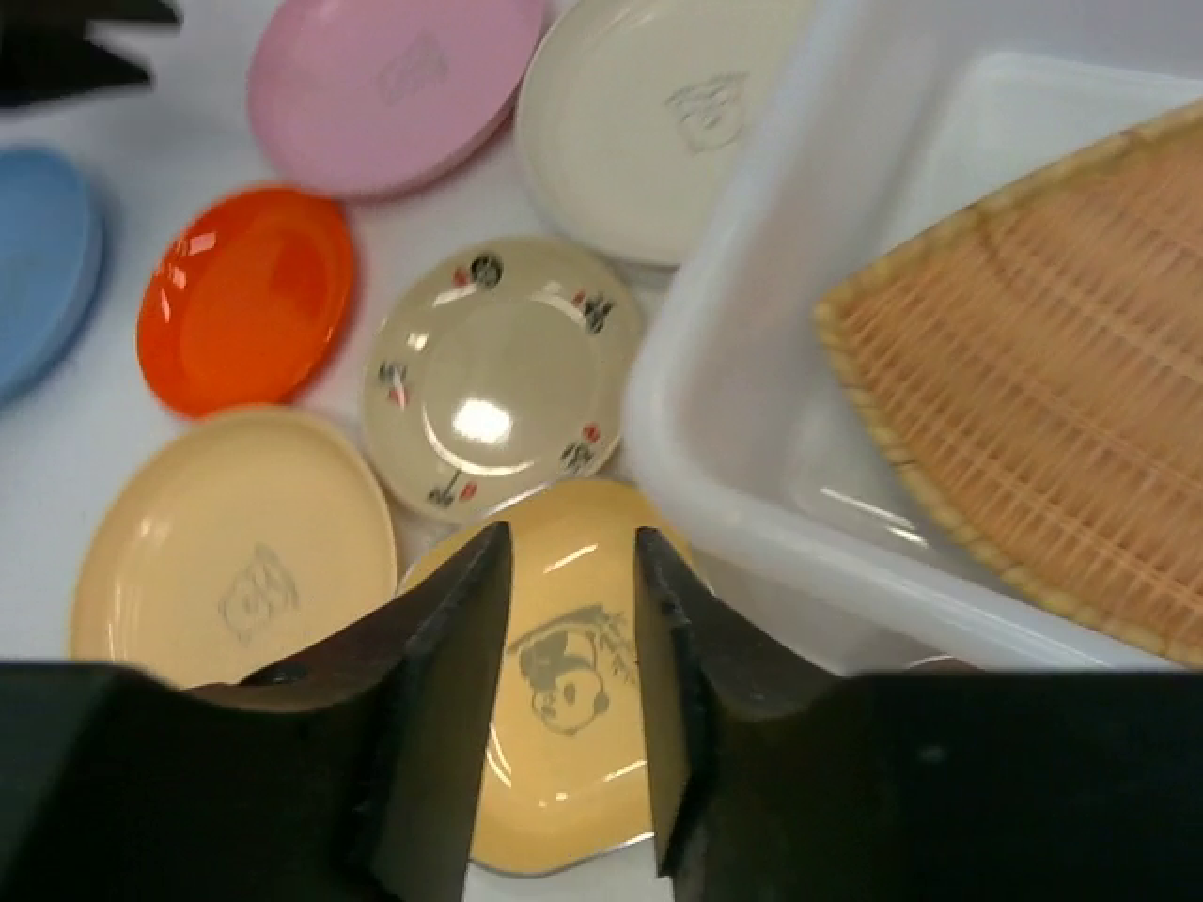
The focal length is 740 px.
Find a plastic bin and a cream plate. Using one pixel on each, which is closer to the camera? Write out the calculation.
Plastic bin: at (916, 104), depth ≈ 32.6 cm
Cream plate: at (499, 365), depth ≈ 37.9 cm
Comparison: 32.6 < 37.9
Answer: plastic bin
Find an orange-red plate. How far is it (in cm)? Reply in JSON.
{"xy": [249, 295], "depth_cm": 43.9}
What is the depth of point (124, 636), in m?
0.394
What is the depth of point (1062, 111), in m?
0.327
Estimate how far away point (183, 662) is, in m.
0.387
